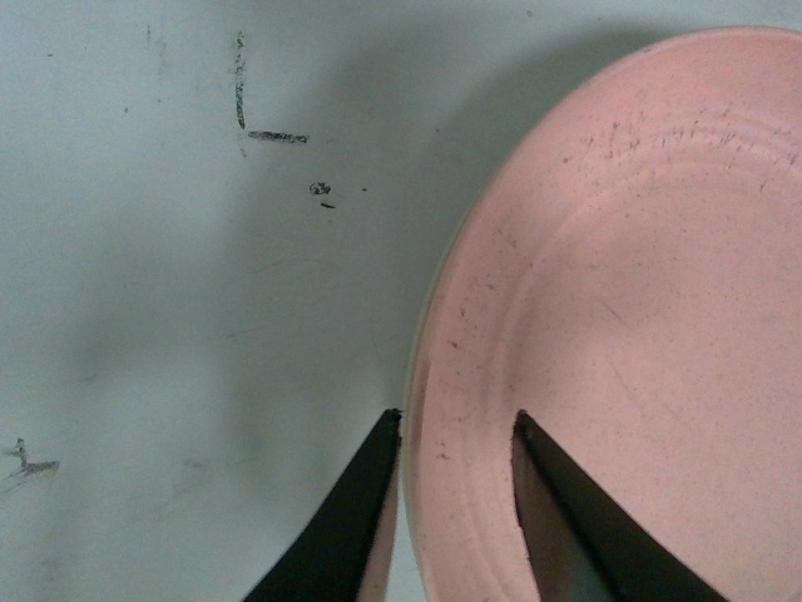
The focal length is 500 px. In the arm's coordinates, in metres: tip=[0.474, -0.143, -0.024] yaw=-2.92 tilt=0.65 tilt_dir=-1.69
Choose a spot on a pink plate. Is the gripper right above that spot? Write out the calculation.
Pink plate: pixel (617, 297)
Where the gripper would land: (412, 401)
Error right in the image ≈ 0.072 m
Error up in the image ≈ 0.031 m
Image right, in the arm's axes = (cos(yaw), sin(yaw)) = (cos(-2.92), sin(-2.92)) = (-0.976, -0.220)
Image up, in the arm's axes = (-sin(yaw), cos(yaw)) = (0.220, -0.976)
Move = error right × image right + error up × image up = 0.072 × (-0.976, -0.220) + 0.031 × (0.220, -0.976) = (-0.063, -0.046) m
Goal = tip + move = (0.474, -0.143) + (-0.063, -0.046) = (0.411, -0.189) m
Length of the move = √((-0.063)² + (-0.046)²) = 0.078 m
Lined up (within 0.02 m)? 0.078 ≥ 0.02, so no
